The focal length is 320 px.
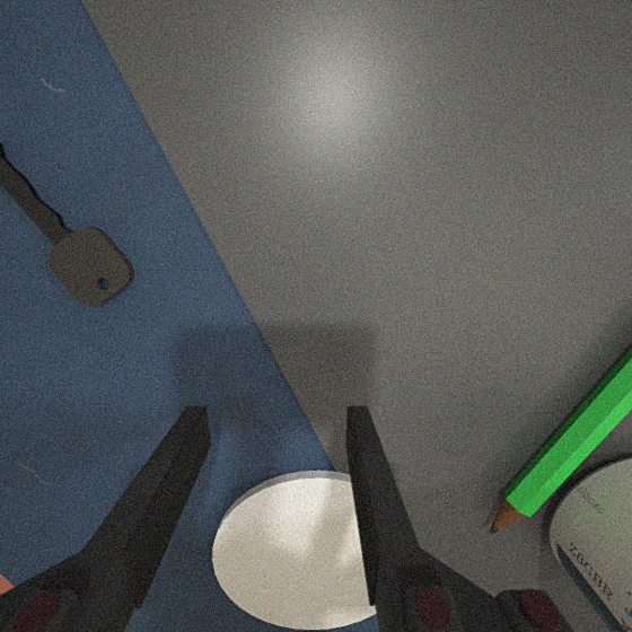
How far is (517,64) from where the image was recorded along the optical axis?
8.8 cm

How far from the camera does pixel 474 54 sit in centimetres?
8.7

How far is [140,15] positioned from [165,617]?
234 millimetres

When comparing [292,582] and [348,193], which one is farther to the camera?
[292,582]

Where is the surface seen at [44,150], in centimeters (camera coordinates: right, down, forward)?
(-8.0, -4.9, 9.3)

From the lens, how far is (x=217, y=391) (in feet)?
0.382

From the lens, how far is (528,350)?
0.372ft

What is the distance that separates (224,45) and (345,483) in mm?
149

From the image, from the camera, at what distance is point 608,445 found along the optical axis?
12.6 cm

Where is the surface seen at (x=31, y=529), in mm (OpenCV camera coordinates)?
(-120, 90, 133)

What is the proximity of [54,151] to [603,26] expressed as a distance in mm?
159

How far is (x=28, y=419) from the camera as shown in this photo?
0.118 metres

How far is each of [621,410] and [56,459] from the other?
0.209 metres

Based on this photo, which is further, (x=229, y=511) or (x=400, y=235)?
(x=229, y=511)

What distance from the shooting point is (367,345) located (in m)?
0.112

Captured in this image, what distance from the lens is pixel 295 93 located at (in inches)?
3.51

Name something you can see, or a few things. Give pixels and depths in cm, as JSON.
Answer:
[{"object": "coaster", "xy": [295, 552], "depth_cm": 13.3}, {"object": "key", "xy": [71, 248], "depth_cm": 9.8}, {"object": "pencil", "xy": [569, 446], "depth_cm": 11.5}]
